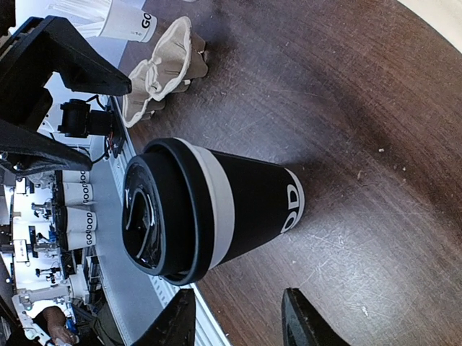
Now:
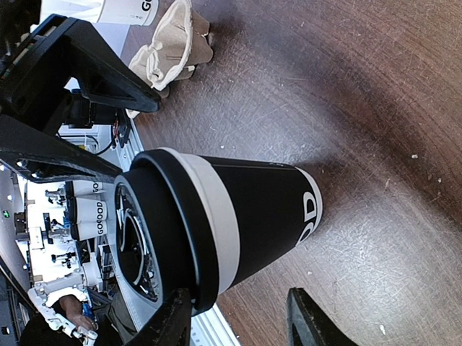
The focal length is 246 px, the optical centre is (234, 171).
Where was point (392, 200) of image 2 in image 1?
[364, 188]
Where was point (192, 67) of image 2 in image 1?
[188, 81]
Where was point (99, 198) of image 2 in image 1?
[89, 209]
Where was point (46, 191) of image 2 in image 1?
[32, 204]
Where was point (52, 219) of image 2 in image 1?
[37, 233]
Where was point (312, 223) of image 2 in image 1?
[295, 213]
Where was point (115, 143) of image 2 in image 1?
[108, 154]
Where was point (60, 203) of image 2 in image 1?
[47, 217]
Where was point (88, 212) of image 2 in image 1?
[78, 221]
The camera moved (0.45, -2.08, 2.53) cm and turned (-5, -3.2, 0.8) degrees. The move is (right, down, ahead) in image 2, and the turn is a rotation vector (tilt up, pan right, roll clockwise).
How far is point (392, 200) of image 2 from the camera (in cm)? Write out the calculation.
Match in image 1: (364, 188)
Lens distortion: too large to triangulate
Depth by eye ≈ 13.2 cm
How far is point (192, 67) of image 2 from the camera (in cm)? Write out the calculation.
Match in image 1: (188, 81)
Lens distortion: too large to triangulate
Depth by eye ≈ 28.1 cm
